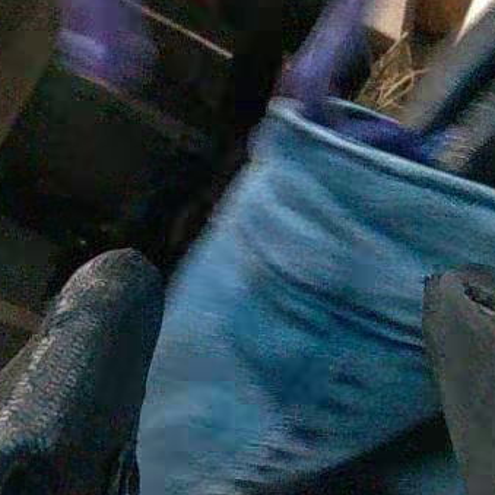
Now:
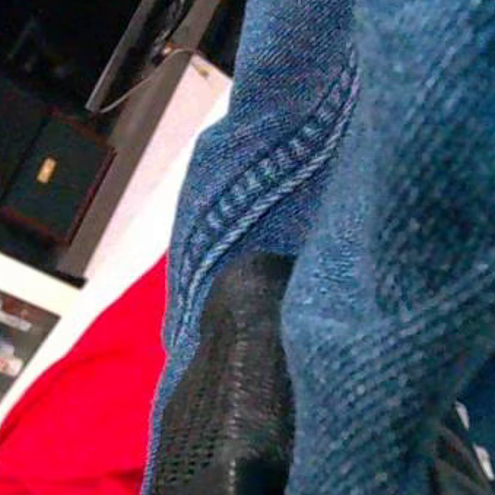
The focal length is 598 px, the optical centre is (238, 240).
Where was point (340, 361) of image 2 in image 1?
moved
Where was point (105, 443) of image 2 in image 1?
out of view
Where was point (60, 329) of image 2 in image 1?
out of view
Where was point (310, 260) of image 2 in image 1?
moved
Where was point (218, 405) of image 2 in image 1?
on the gripper
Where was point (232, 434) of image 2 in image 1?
moved
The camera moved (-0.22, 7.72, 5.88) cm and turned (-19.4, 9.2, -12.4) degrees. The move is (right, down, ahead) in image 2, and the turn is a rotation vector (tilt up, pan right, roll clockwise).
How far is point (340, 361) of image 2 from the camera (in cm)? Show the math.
In image 1: it moved, so can't triangulate
Estimated depth ≈ 5.6 cm
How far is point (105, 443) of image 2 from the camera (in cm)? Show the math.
In image 1: out of view, so can't triangulate
Estimated depth ≈ 42.7 cm
